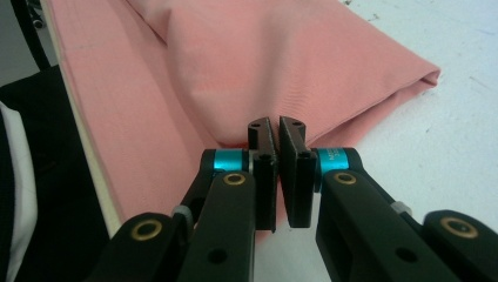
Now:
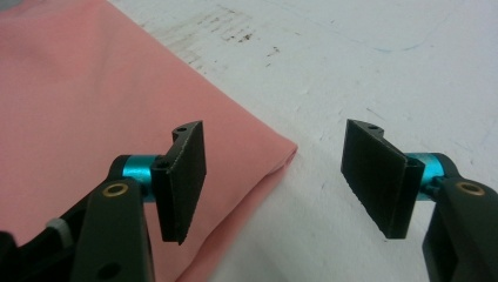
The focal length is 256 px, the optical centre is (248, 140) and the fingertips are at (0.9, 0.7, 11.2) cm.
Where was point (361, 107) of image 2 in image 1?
[463, 75]
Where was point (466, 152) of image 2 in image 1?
out of view
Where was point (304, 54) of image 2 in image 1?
[404, 24]
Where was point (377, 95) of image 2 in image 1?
[481, 68]
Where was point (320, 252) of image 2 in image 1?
[427, 179]
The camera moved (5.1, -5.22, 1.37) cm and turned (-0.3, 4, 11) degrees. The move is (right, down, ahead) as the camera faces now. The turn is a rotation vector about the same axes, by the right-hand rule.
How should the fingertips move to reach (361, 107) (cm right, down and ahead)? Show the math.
Match in image 1: (463, 75)
Lens distortion: small
Corrected for the turn = (463, 75) rotated by (0.3, -4, -11) degrees = (419, 41)
Shift in y = 41 − 107 = -66 px
Pixels from centre = 41 − 140 = -99 px
Depth = (focal length × move down − pixels from centre × move ahead) / shift = (256 × (-5.22) − (-99) × 1.37) / (-66) = (-1336.32 − (-135.63)) / (-66) = -1200.69 / (-66) = 18.2 cm
Right of the camera = (x − centre x) × depth / focal length = (361 − 248) × 18.2 / 256 = 8.0 cm
Down from the camera = (y − centre y) × depth / focal length = (107 − 140) × 18.2 / 256 = -2.3 cm
Offset = (right, down, depth) − fingertips = (8.0, -2.3, 18.2) − (0.9, 0.7, 11.2) = (7.1, -3.0, 7.0) cm
Between the fingers? no
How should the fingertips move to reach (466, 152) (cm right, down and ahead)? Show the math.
Match in image 1: out of view, so can't triangulate
Depth by eye ≈ 15.3 cm
Right of the camera ≈ 13.2 cm
Down from the camera ≈ 0.7 cm
Offset = (right, down, depth) − fingertips = (13.2, 0.7, 15.3) − (0.9, 0.7, 11.2) = (12.3, 0.0, 4.1) cm
Between the fingers? no
